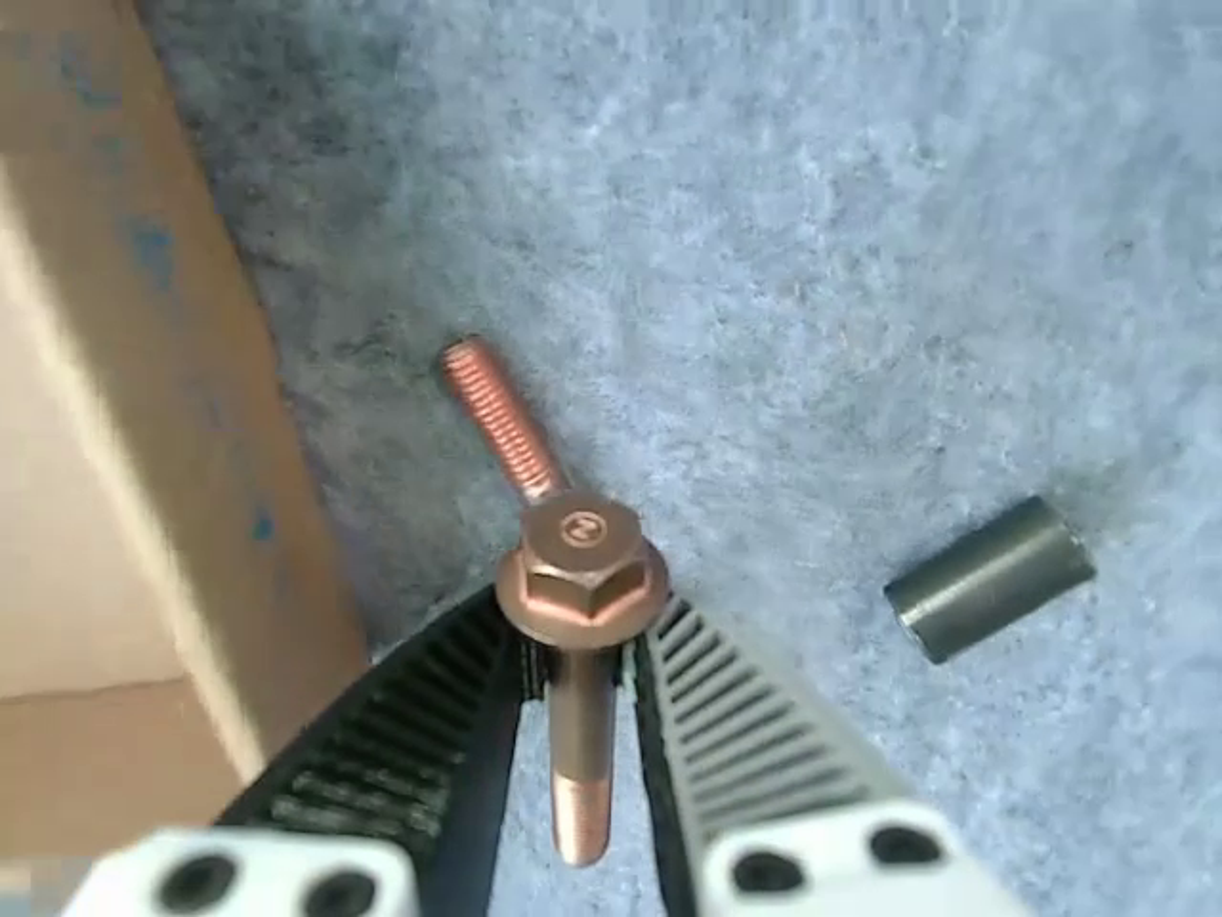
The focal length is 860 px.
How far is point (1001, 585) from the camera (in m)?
0.16
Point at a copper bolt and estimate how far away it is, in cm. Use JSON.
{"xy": [583, 763], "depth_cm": 13.0}
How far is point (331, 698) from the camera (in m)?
0.16
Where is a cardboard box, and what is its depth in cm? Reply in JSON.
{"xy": [117, 480], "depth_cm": 11.2}
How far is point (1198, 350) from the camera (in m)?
0.15
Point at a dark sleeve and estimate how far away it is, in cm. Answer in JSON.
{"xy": [990, 575], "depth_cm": 15.9}
